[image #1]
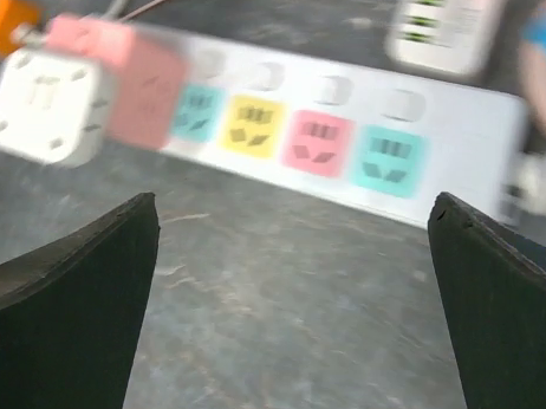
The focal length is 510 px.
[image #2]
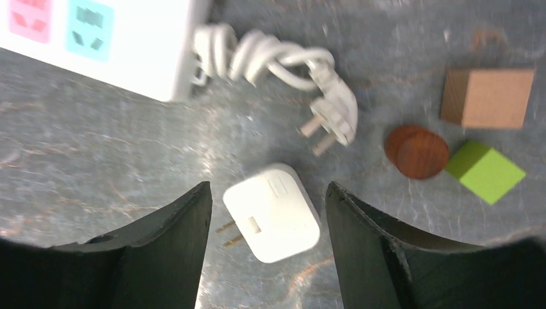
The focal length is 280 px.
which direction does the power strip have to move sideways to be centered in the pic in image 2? right
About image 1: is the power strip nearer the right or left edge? right
